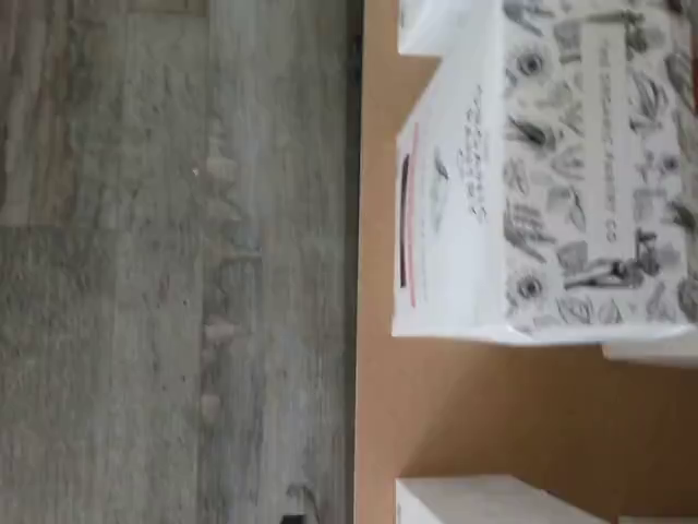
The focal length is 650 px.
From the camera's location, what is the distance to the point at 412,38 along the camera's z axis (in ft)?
1.23

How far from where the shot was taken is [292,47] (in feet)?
1.50

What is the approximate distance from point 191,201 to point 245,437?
0.16 metres

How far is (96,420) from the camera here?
1.348 ft

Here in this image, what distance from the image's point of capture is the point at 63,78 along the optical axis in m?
0.43

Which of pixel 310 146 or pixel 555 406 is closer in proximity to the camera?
pixel 555 406

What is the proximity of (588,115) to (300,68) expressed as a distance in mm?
293

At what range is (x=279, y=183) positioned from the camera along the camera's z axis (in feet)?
1.47

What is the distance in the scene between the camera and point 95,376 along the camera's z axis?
0.41 metres

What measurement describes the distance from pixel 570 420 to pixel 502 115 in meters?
0.23

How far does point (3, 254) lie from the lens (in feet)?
1.35

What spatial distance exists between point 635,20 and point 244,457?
333mm

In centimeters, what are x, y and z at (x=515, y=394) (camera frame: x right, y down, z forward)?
(9.0, 6.9, 37.8)

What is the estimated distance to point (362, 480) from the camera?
0.36 metres

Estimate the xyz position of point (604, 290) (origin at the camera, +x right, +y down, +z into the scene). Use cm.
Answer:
(7.3, 0.5, 19.5)

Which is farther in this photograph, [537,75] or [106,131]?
[106,131]

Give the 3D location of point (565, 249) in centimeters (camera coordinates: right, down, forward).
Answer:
(6.2, -0.7, 19.7)

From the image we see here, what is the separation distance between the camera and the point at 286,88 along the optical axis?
0.45 meters

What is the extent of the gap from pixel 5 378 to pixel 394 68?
0.30 meters

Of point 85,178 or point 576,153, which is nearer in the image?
point 576,153

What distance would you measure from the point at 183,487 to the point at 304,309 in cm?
13.5

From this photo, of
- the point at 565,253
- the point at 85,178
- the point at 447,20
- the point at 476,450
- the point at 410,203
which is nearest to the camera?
the point at 565,253

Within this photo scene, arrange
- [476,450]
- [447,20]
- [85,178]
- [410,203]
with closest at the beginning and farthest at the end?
1. [410,203]
2. [447,20]
3. [476,450]
4. [85,178]
